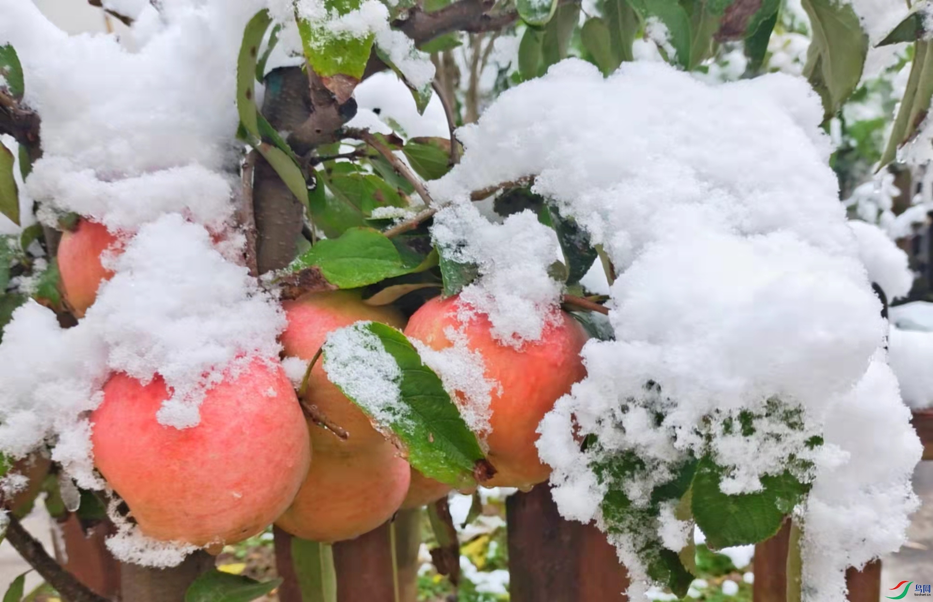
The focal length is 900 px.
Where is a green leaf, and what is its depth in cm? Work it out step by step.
Location: (418, 412)
Edges: (353, 326), (472, 483)
Size in the image = sqrt((472 - 353)^2 + (483 - 326)^2) = 197 px
Real size: about 6.8 cm
Depth = focal length * real size / size in the image = 900 * 6.8 / 197 = 31.1 cm
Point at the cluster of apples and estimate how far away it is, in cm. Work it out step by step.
Location: (278, 437)
Edges: (95, 437), (580, 377)
Size in the image = sqrt((580 - 95)^2 + (437 - 377)^2) = 489 px
Real size: about 17.6 cm
Depth = focal length * real size / size in the image = 900 * 17.6 / 489 = 32.4 cm
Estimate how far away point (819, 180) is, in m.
0.311
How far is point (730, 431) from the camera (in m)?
0.279
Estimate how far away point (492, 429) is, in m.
0.326
